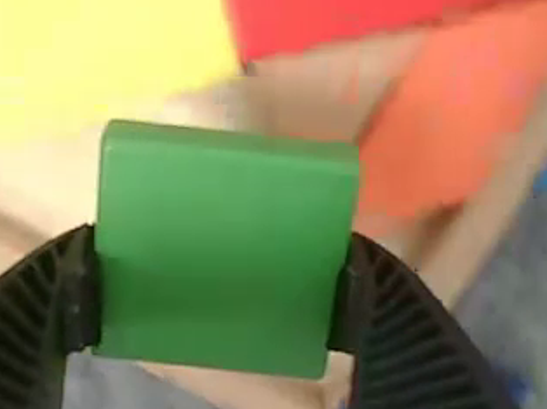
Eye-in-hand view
Question: If columns are counted from the image's left edge, is the yellow triangle's column number minus the green square's positive or negative?
Answer: negative

Question: For the yellow triangle to have a larger x coordinate than the green square, which way must the x-axis increase across the image: right or left?
Answer: left

